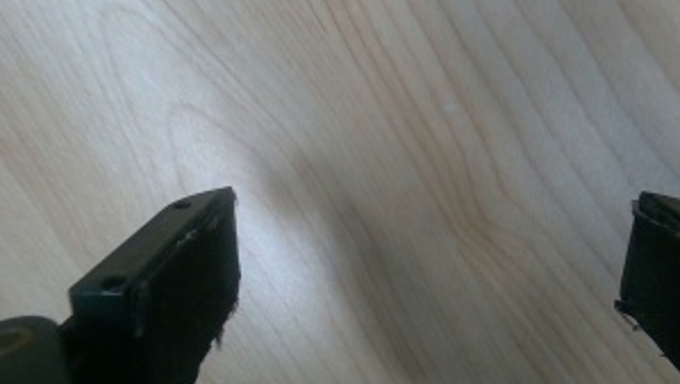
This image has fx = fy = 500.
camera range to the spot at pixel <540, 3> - 4.9 inches
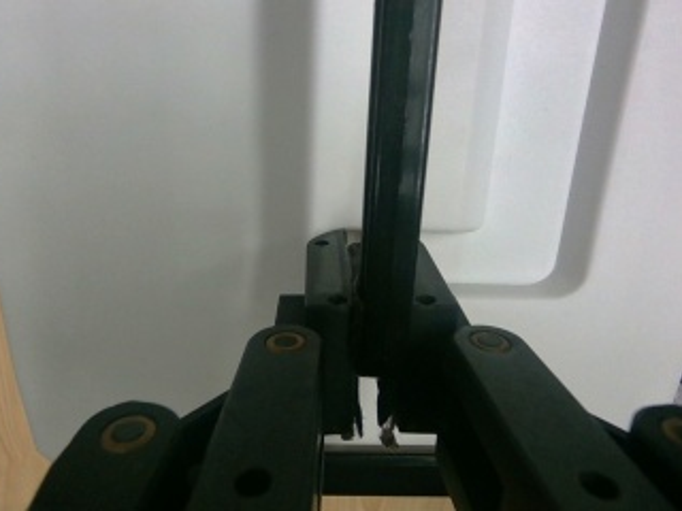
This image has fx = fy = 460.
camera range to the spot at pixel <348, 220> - 6.7 inches
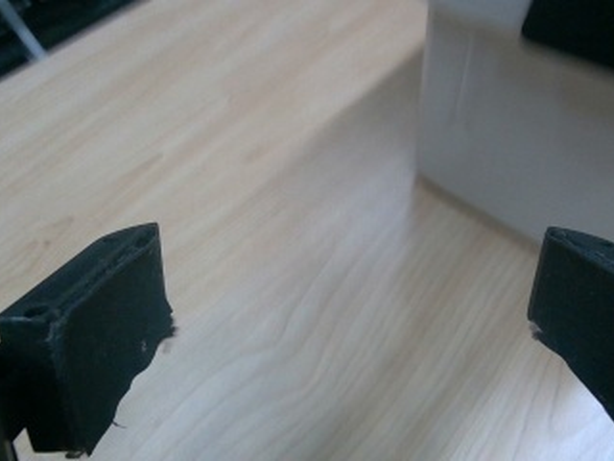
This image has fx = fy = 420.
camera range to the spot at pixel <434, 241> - 9.0 inches
